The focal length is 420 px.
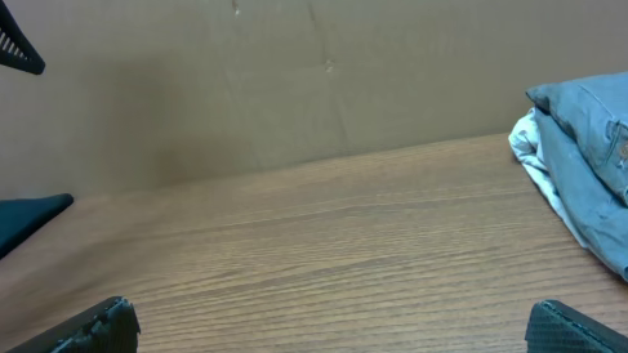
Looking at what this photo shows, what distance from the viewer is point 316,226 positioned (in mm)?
493

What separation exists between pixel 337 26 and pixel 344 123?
0.462ft

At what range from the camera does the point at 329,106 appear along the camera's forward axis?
2.032 ft

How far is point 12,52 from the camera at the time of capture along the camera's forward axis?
0.380 metres

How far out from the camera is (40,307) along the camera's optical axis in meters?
0.490

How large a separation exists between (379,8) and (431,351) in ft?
1.390

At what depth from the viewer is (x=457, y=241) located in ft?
1.314

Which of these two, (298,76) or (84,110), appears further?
(84,110)

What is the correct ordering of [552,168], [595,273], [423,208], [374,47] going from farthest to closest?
[374,47] → [423,208] → [552,168] → [595,273]

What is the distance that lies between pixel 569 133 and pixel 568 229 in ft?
0.308

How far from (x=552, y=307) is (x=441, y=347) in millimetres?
241

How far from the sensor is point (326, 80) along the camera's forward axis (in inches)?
23.65

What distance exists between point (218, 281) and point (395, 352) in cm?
21.1

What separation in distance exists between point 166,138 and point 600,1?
64.8 cm

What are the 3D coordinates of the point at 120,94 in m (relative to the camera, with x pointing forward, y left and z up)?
(0.662, 0.302, 0.128)

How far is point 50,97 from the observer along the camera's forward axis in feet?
2.252

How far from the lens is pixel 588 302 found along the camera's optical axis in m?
0.300

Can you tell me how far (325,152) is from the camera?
65.9 centimetres

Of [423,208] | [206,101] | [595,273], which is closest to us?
[595,273]

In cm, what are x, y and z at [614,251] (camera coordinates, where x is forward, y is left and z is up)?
(30.1, -22.4, -5.6)

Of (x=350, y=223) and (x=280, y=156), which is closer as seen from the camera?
(x=350, y=223)

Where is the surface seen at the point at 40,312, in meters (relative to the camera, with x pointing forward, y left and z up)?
(0.479, 0.304, -0.152)

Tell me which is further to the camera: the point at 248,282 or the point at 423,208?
the point at 423,208
